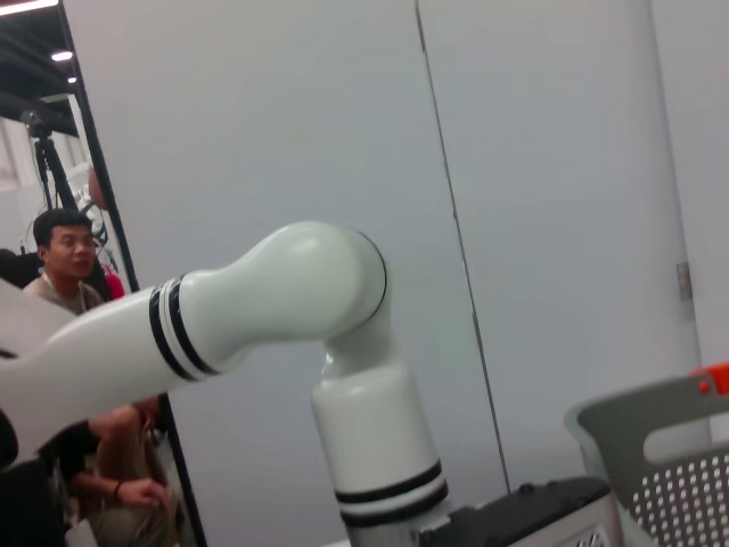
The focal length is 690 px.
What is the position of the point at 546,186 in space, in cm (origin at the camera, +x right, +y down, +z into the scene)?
(20.4, -10.7, 81.0)

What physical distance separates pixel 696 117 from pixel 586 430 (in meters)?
0.405

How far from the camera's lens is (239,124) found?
80.5 centimetres

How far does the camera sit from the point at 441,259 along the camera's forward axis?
0.827m

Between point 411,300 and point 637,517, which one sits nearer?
point 637,517

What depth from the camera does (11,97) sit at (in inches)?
116.59

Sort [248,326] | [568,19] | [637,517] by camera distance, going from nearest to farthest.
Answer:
[248,326] < [637,517] < [568,19]

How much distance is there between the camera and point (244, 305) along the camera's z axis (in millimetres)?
385

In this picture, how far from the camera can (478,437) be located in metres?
0.864

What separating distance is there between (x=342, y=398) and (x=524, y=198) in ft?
1.520

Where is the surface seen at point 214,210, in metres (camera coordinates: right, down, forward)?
(-0.187, -0.081, 0.824)

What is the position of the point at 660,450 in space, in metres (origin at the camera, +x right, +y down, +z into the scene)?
(0.352, 0.211, 0.849)

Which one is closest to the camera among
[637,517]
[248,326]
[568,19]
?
[248,326]

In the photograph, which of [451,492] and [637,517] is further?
[451,492]

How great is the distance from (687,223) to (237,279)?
602 mm

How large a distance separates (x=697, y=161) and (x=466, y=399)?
14.88 inches

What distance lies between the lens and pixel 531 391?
85.5 centimetres

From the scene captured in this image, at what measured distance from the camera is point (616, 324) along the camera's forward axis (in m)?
0.840

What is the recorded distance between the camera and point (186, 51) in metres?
0.796

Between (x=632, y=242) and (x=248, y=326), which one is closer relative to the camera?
(x=248, y=326)

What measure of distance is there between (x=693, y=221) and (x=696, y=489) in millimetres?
347

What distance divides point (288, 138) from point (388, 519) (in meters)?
0.504

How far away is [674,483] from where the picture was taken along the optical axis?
55.0 cm
